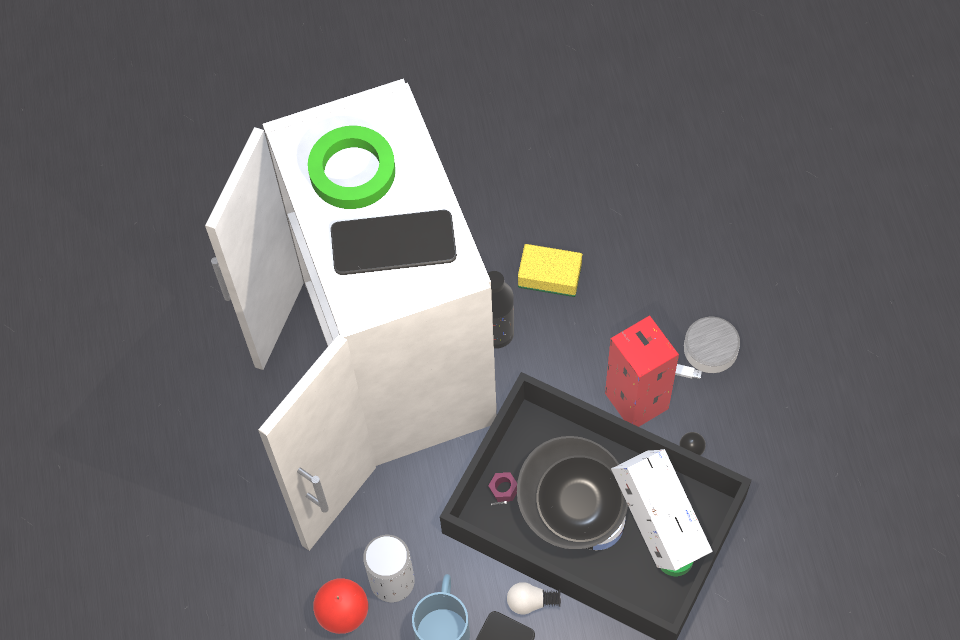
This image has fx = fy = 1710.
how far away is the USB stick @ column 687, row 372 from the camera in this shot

about 2.65 m

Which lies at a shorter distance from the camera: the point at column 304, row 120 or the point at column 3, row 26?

the point at column 304, row 120

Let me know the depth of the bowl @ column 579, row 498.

about 2.52 m

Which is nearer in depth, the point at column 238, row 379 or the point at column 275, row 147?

the point at column 275, row 147

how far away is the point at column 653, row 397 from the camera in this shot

about 2.55 m

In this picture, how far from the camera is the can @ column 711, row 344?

about 2.64 m

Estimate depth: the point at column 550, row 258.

about 2.71 m

